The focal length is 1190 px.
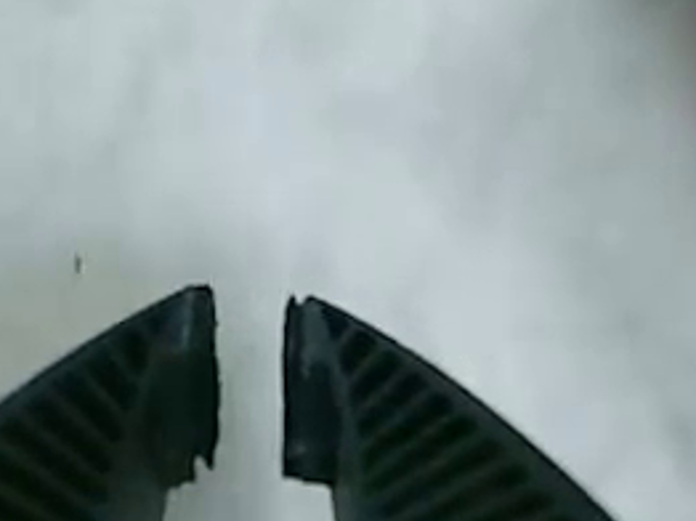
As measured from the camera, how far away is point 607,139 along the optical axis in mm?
145

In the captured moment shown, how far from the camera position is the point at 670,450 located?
0.14 metres

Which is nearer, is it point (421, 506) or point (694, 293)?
point (421, 506)

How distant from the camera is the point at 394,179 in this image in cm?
14.3

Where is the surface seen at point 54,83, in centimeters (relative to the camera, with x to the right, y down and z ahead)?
(-3.5, -2.1, 14.1)

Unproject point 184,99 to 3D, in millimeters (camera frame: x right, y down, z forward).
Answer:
(-20, -19, 141)

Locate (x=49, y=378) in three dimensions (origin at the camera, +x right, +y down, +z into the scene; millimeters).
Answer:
(-28, 11, 114)

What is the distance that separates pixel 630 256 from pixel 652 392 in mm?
16

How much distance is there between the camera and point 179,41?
14.1cm

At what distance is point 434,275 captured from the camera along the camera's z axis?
0.14m

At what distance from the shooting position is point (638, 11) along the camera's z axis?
0.14 metres

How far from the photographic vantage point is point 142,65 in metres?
0.14

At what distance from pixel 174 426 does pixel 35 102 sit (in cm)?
4.5

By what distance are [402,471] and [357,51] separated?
58 millimetres

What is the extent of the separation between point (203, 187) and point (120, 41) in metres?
0.02

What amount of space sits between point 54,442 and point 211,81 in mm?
51

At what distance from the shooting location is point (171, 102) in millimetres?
141

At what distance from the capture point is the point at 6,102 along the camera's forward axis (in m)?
0.14

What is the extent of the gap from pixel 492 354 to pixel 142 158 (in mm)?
48

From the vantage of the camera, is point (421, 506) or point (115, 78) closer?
point (421, 506)
